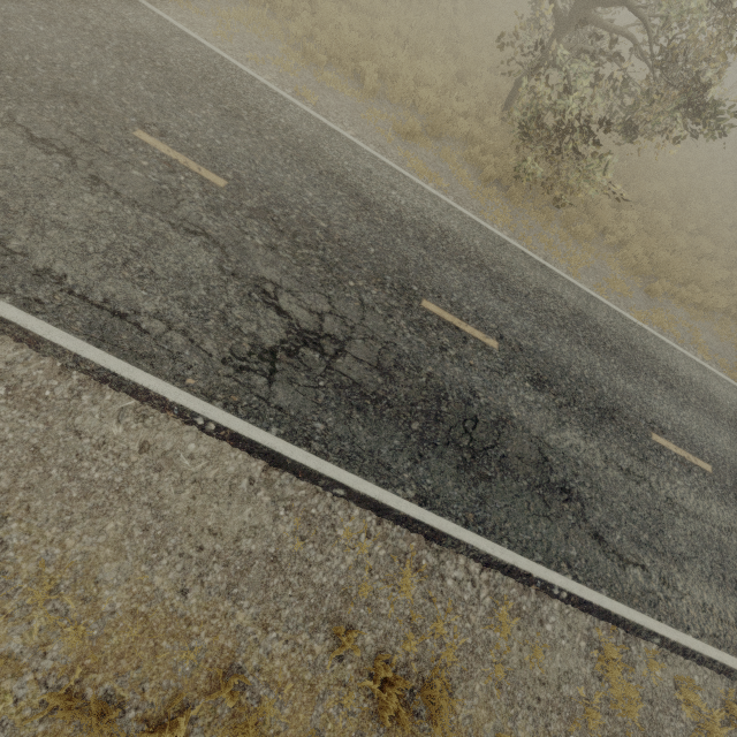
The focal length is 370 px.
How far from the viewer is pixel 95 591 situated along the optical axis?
3.86 meters

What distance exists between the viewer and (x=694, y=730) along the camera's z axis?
18.8ft

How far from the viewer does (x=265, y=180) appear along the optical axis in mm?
6887

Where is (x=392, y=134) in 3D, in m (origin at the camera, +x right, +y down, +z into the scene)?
(0.62, -6.18, 9.72)

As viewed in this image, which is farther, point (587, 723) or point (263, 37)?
point (263, 37)

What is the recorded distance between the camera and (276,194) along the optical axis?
6844 millimetres

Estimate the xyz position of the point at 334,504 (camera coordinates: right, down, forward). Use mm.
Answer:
(-470, 1886, 5094)

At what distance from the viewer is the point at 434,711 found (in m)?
4.19

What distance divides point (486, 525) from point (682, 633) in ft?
13.4

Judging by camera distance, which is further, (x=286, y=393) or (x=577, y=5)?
(x=577, y=5)

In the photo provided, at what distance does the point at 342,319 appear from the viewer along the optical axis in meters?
6.20

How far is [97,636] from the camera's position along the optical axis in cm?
372

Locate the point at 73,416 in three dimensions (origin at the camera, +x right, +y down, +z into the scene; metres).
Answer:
(-3.55, 0.57, 4.43)

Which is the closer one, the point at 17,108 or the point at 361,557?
the point at 361,557

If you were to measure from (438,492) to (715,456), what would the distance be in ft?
24.8

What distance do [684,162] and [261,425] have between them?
23.4 metres

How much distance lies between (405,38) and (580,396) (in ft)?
43.1

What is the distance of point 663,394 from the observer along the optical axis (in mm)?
8836

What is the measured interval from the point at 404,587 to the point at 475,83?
48.5ft

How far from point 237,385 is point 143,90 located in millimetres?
5964

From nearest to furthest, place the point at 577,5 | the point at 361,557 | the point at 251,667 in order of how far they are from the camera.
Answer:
the point at 251,667
the point at 361,557
the point at 577,5

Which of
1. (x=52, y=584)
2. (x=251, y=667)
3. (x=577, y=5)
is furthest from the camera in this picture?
(x=577, y=5)

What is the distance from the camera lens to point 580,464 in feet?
22.5
